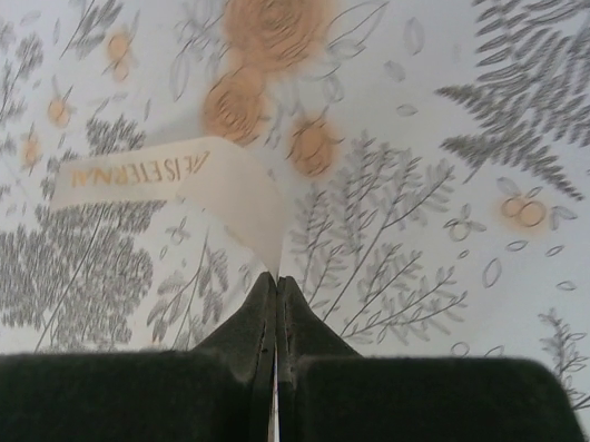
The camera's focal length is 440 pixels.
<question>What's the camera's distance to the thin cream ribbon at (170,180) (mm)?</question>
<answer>Approximately 201 mm.</answer>
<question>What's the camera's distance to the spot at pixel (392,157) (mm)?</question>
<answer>Approximately 168 mm.</answer>
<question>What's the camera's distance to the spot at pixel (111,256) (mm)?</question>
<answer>Approximately 215 mm.</answer>
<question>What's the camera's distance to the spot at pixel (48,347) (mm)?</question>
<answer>Approximately 236 mm.</answer>
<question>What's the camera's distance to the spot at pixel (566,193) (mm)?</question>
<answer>Approximately 151 mm.</answer>
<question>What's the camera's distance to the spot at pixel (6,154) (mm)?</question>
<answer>Approximately 232 mm.</answer>
